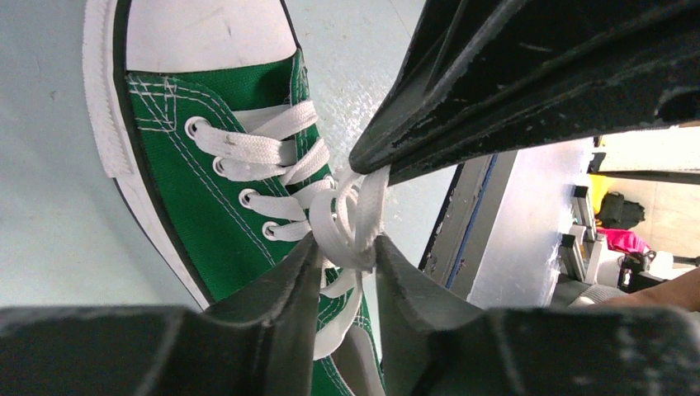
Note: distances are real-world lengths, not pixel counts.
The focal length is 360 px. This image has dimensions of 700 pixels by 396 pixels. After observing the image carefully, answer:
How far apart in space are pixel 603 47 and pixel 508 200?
46.1 centimetres

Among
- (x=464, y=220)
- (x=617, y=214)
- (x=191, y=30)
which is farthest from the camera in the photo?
(x=617, y=214)

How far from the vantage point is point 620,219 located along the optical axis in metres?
3.618

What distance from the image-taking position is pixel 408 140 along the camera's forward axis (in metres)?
0.093

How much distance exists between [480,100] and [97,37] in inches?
4.93

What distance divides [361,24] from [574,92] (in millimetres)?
203

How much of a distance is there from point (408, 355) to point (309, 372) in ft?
0.162

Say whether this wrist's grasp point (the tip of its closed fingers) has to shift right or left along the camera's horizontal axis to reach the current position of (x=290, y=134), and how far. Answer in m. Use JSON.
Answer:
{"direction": "left", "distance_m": 0.023}

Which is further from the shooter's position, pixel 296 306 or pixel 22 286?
pixel 22 286

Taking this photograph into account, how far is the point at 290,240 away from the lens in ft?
0.503

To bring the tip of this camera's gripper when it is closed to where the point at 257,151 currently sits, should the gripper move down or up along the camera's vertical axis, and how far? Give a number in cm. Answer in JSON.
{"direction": "up", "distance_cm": 3.6}

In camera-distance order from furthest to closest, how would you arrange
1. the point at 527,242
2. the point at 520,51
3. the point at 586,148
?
the point at 586,148 → the point at 527,242 → the point at 520,51

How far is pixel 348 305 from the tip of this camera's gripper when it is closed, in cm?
2.8

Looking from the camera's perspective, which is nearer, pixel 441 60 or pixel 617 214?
pixel 441 60

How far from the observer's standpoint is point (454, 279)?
394 mm

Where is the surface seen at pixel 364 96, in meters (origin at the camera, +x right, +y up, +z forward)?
(0.008, 0.073, 0.253)

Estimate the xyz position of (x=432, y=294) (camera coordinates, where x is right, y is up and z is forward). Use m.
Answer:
(0.019, -0.023, 0.084)

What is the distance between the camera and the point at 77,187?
13.9 cm

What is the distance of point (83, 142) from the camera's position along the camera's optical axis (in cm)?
13.8

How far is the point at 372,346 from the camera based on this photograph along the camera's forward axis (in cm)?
19.1

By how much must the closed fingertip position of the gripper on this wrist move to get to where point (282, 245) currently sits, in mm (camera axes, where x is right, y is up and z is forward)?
(-28, -3, 8)

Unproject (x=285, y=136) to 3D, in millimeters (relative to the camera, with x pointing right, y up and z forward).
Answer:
(-28, 26, 145)

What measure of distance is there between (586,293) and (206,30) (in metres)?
1.047

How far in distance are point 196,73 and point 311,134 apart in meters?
0.050

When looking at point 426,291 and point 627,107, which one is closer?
point 627,107

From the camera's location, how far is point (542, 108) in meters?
0.071

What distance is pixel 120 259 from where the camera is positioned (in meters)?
0.153
